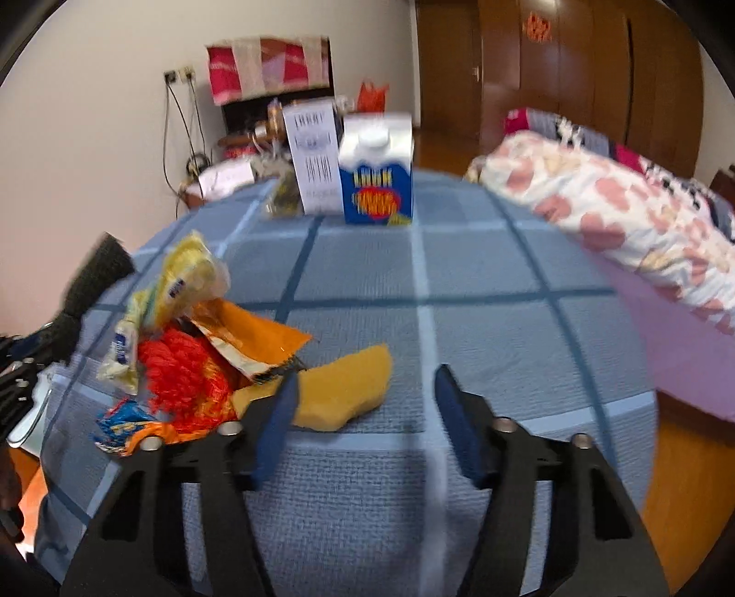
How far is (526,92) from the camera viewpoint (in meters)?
1.945

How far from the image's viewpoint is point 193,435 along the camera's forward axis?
124mm

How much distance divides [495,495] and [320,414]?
9.1cm

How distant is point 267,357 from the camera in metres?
0.136

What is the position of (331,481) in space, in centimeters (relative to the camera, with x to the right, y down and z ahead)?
(-1.6, 9.1, 12.3)

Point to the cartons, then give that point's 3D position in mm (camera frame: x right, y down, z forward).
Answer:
(377,174), at (13, -124, 256)

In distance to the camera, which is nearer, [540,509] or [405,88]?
[540,509]

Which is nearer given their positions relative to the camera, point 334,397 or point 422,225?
point 334,397

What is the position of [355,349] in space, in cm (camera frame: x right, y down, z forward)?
(-0.5, 3.1, 18.3)

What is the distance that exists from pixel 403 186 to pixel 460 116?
370.4 centimetres

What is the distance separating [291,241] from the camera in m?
0.283

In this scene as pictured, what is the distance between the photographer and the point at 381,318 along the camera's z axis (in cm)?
20.0

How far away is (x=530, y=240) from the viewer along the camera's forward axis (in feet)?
0.803

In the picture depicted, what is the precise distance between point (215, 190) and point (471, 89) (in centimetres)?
330.2

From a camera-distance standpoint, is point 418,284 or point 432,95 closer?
point 418,284

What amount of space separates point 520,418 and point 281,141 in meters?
1.410

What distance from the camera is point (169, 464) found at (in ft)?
0.185

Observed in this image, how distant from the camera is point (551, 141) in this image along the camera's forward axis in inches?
37.85
